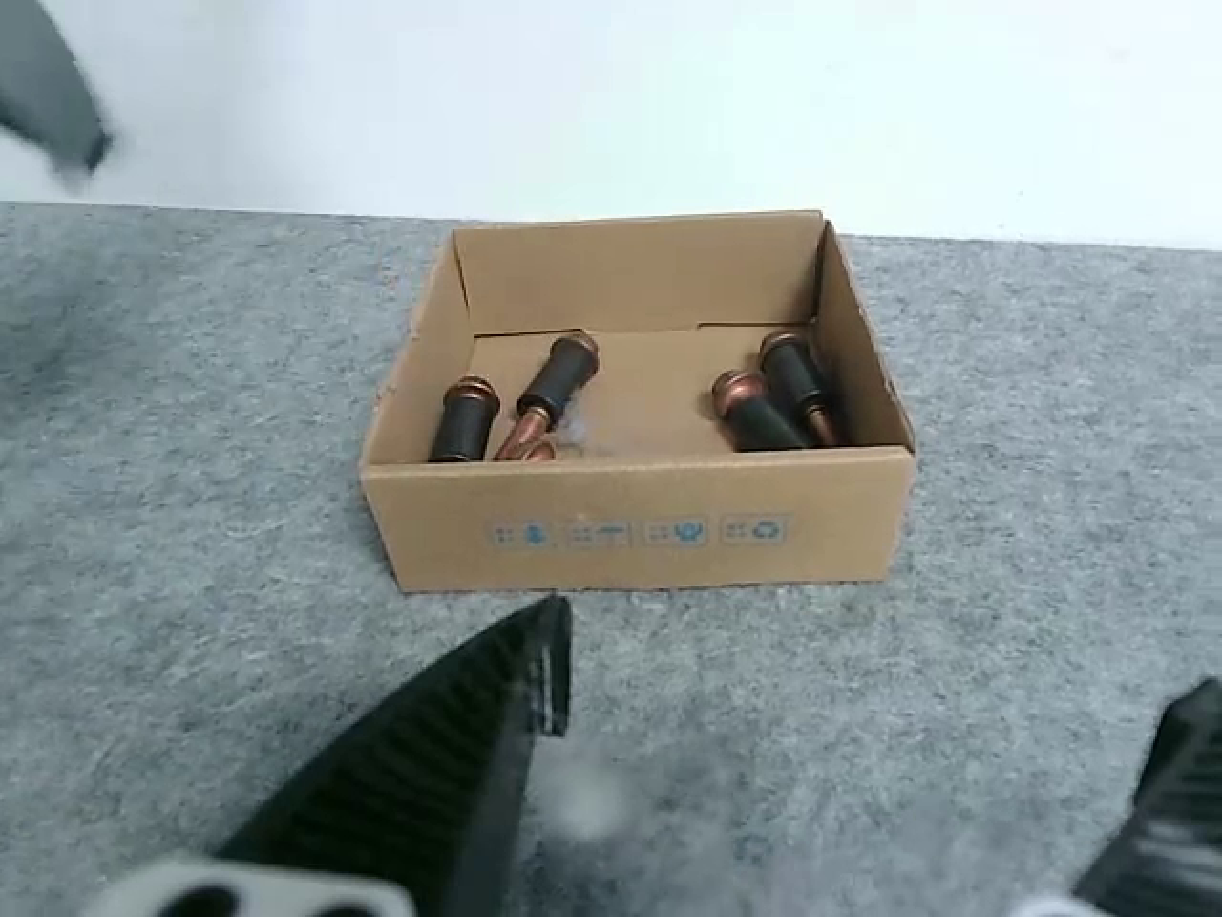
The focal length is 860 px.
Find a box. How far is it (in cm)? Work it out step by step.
Location: (659, 505)
Opposite edges: (374, 412), (895, 393)
Size in the image = √((895 − 374)² + (412 − 393)²) = 521 px
Real size ≈ 15.6 cm
Distance = focal length × real size ÷ size in the image = 860 × 15.6 ÷ 521 = 25.8 cm
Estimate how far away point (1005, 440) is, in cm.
31.4
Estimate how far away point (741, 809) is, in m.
0.21
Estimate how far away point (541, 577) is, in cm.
26.4
